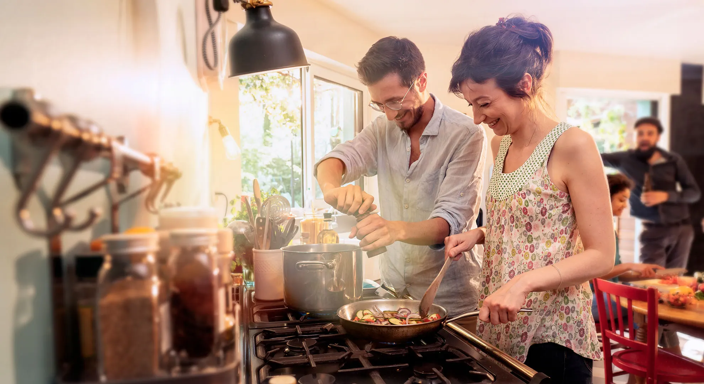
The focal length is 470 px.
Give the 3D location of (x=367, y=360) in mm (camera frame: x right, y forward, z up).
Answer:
(28, 841, -300)

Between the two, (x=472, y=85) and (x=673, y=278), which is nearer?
(x=472, y=85)

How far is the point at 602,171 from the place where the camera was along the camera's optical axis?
39.9 inches

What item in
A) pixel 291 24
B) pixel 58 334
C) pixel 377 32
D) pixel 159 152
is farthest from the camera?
pixel 377 32

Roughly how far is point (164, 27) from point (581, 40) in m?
4.84

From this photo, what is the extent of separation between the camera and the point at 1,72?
0.88 ft

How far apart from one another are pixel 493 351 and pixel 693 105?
6034mm

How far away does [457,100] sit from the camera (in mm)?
4441

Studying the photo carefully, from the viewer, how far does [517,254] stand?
113 centimetres

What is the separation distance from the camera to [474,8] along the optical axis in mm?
3566

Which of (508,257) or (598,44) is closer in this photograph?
(508,257)

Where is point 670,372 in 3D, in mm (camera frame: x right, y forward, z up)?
(1466, 2176, -832)

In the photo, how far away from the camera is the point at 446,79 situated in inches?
167

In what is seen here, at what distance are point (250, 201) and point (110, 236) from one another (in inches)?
60.6

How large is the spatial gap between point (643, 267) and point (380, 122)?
2395 millimetres

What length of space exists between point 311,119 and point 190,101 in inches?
95.1

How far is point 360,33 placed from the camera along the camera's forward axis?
11.7 ft

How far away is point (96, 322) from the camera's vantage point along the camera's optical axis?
278mm

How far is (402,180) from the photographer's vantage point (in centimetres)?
165

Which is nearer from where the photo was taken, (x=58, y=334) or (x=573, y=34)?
(x=58, y=334)

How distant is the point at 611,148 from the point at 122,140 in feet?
19.1

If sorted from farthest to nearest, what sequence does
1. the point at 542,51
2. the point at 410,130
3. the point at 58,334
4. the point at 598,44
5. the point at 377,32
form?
the point at 598,44, the point at 377,32, the point at 410,130, the point at 542,51, the point at 58,334

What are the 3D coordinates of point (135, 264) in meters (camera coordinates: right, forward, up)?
(-0.13, 0.28, -0.04)
